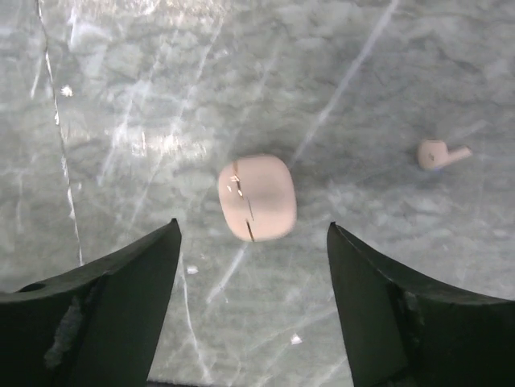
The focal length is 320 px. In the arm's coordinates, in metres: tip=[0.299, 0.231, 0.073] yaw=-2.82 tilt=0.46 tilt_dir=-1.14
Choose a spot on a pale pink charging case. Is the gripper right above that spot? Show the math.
Pale pink charging case: at (256, 197)
Where the gripper would land: (258, 197)
Offset right in the image ≈ -0.001 m
Offset up in the image ≈ -0.001 m
Image right, in the arm's axes = (cos(yaw), sin(yaw)) = (cos(-2.82), sin(-2.82)) = (-0.949, -0.316)
Image up, in the arm's axes = (-sin(yaw), cos(yaw)) = (0.316, -0.949)
Move = offset right × image right + offset up × image up = -0.001 × (-0.949, -0.316) + (-0.001) × (0.316, -0.949) = (0.001, 0.001) m
Goal = tip + move = (0.299, 0.231) + (0.001, 0.001) = (0.300, 0.232) m
Distance to move = √(0.001² + 0.001²) = 0.001 m
Lined up (within 0.02 m)? 0.001 < 0.02, so yes
